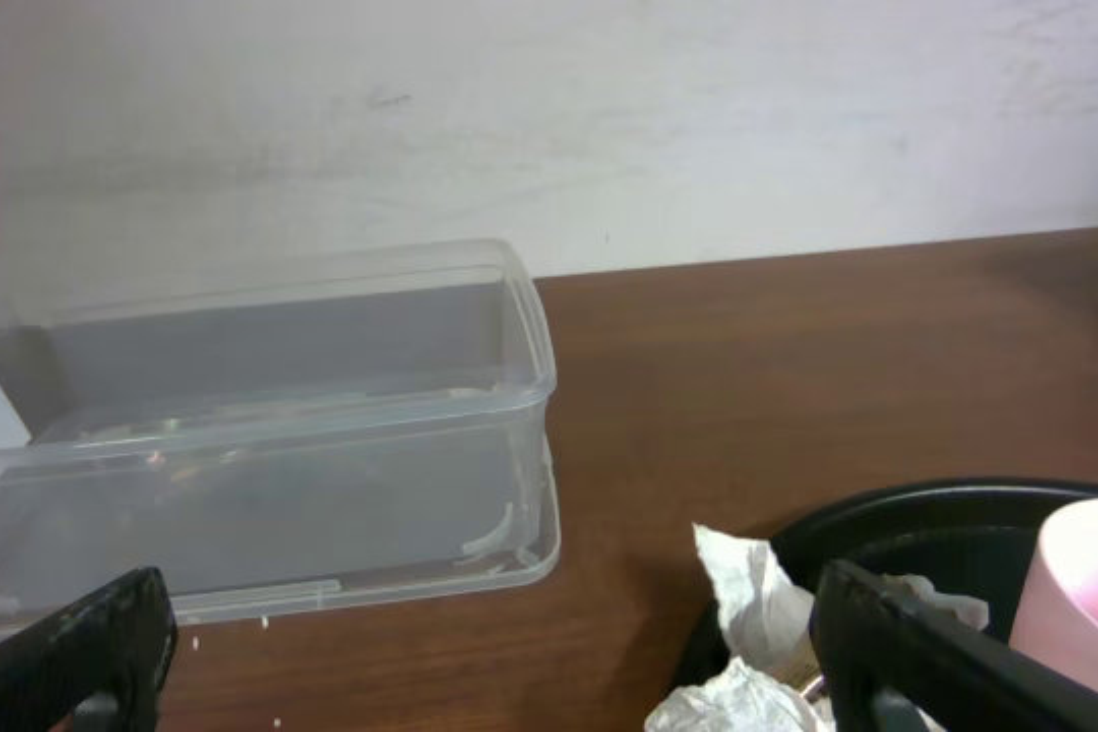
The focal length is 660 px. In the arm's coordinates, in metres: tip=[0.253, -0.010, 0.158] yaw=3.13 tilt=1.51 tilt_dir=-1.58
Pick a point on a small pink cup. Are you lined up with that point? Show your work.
Small pink cup: at (1080, 617)
Going straight down, the gripper lands: below the image
Error right in the image ≈ 0.157 m
Error up in the image ≈ 0.057 m
Image right, in the arm's axes = (cos(yaw), sin(yaw)) = (cos(3.13), sin(3.13)) = (-1.000, 0.012)
Image up, in the arm's axes = (-sin(yaw), cos(yaw)) = (-0.012, -1.000)
Move = error right × image right + error up × image up = 0.157 × (-1.000, 0.012) + 0.057 × (-0.012, -1.000) = (-0.158, -0.055) m
Target = tip + move = (0.253, -0.010) + (-0.158, -0.055) = (0.095, -0.065) m
Distance to move = √((-0.158)² + (-0.055)²) = 0.167 m
Lined up (within 0.02 m)? 0.167 ≥ 0.02, so no
